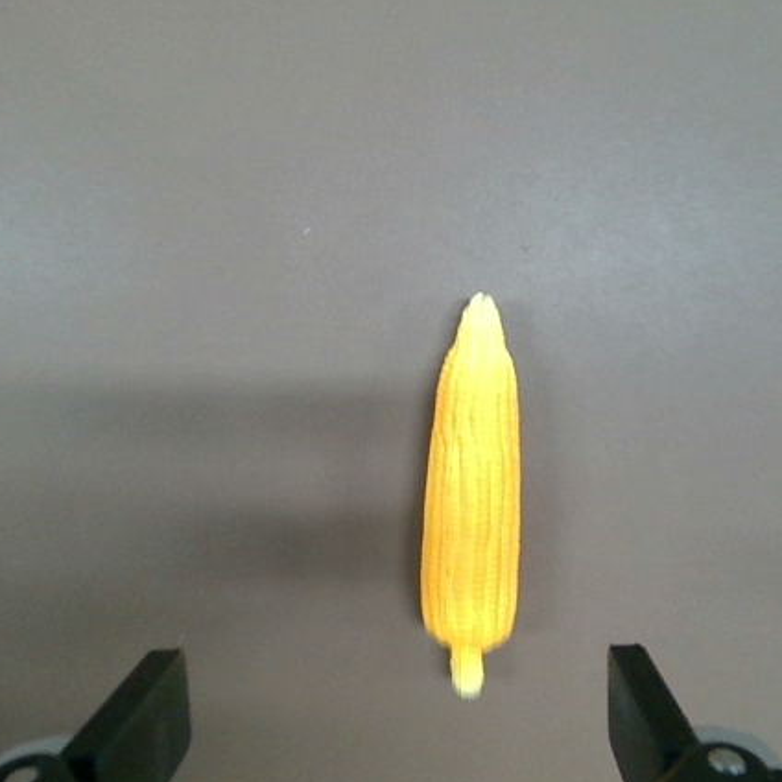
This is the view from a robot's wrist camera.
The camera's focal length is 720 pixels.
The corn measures 4.6 cm across.
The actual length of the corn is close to 21.3 cm.
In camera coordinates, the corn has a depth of 33.6 cm.
